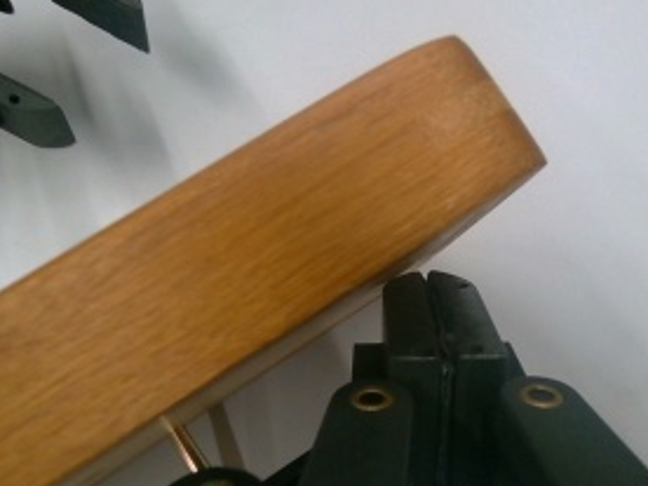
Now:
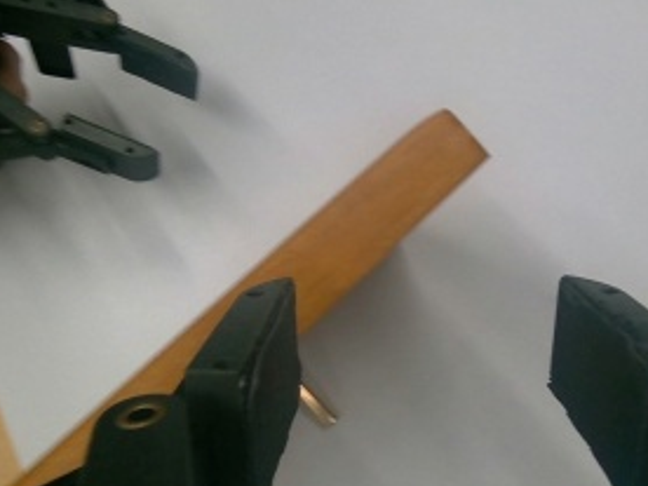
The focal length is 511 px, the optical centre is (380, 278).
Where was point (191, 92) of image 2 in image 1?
[141, 41]
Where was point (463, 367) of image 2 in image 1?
out of view
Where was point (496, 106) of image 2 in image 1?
[559, 98]
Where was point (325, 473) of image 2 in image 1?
out of view
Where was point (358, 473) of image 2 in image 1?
out of view
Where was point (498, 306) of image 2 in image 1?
hidden
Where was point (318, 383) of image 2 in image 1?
hidden
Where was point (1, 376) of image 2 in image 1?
out of view
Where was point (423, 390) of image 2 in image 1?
out of view
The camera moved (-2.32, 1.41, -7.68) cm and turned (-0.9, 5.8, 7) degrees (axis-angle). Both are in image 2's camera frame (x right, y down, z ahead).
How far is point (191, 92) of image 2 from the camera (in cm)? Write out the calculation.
Same point in image 1: (141, 41)
Lens distortion: small
Without the rotation = (141, 41) rotated by (0.9, -5.8, -7) degrees = (42, 53)
Disparity in x = 42 - 191 = -149 px
Pixels from centre = 42 - 380 = -338 px
Depth = (focal length * move right - pixels from centre * move ahead) / disparity = (511 * (-2.32) - (-338) * (-7.68)) / (-149) = (-1185.52 - 2595.84) / (-149) = -3781.36 / (-149) = 25.4 cm
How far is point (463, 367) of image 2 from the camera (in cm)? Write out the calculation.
Same point in image 1: out of view, so can't triangulate
Depth ~ 22.3 cm
